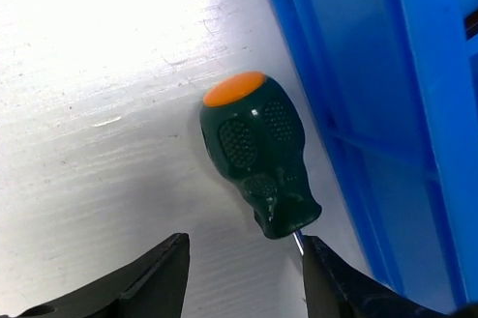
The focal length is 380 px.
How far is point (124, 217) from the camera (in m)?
0.15
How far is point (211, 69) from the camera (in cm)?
13.9
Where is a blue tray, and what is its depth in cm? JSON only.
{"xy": [382, 136], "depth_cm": 11.1}
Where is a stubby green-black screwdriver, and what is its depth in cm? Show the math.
Position in the image: (251, 124)
Edge pixels: (224, 81), (302, 226)
Size in the image = sqrt((302 - 224)^2 + (226 - 81)^2) = 165 px
True size: about 5.7 cm
Depth = focal length * true size / size in the image = 380 * 5.7 / 165 = 13.1 cm
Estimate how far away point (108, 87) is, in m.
0.13
